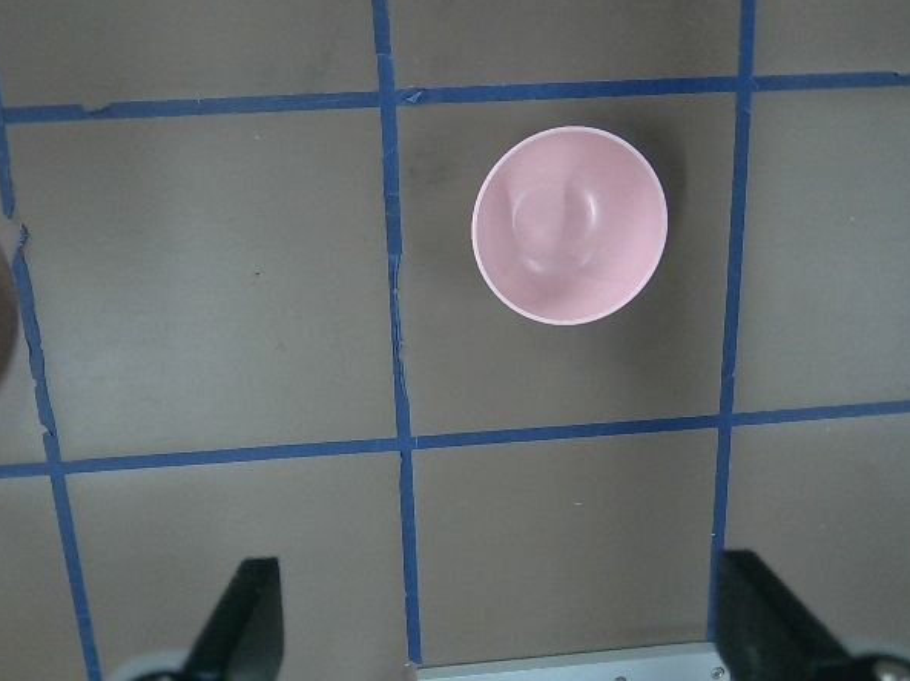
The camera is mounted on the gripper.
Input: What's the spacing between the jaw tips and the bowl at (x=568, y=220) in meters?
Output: 0.347 m.
